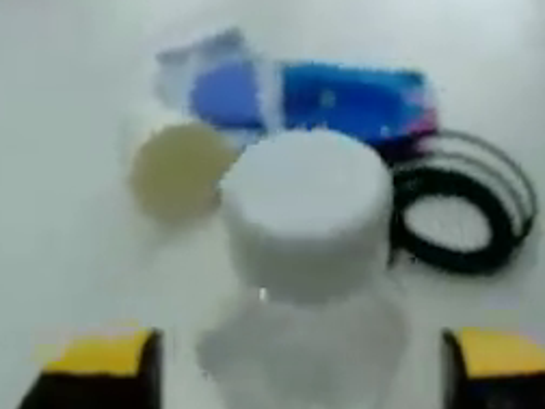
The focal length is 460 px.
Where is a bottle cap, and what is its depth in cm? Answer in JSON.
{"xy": [303, 195], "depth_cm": 8.1}
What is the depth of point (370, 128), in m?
0.346
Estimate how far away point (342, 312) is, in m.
0.089
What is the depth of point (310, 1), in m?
0.665
